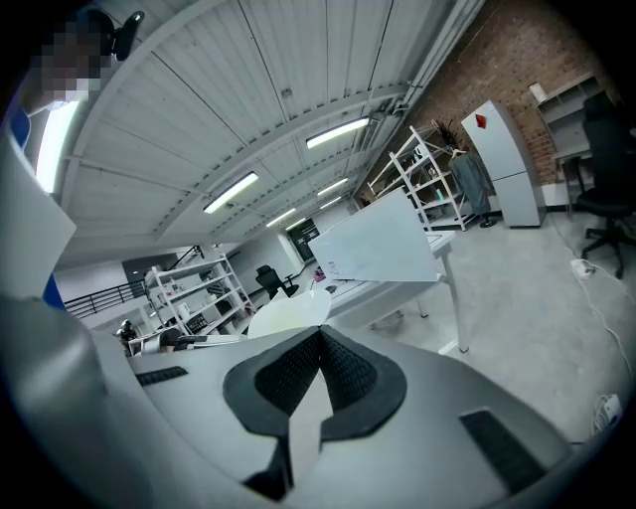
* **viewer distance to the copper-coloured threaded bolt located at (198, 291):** Not visible.
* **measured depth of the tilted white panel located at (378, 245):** 43 cm.
